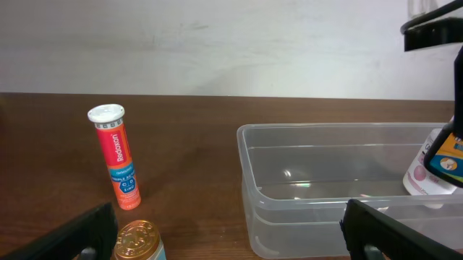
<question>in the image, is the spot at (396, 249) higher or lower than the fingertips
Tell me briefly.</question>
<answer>In the image, the spot at (396, 249) appears lower than the fingertips.</answer>
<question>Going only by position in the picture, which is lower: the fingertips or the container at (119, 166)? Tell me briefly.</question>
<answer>In the picture, the fingertips appear lower than the container at (119, 166).</answer>
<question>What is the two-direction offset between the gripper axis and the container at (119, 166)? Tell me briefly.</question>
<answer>Go 12.8 cm to the left and 8.1 cm down.</answer>
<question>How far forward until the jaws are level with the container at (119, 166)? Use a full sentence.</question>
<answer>The remaining forward travel before the fingers are even with the container at (119, 166) is 14.9 cm.</answer>
